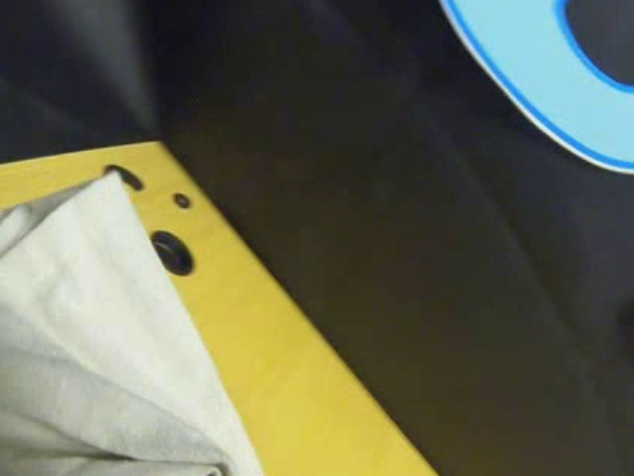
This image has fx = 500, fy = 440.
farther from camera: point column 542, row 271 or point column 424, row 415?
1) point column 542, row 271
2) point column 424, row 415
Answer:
2
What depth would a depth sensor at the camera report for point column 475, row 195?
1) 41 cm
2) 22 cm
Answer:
1
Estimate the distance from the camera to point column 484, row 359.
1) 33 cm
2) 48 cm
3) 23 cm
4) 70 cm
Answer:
2
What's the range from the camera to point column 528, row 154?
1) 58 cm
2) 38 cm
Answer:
2
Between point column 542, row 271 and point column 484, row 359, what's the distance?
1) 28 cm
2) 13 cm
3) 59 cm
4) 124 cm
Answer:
2
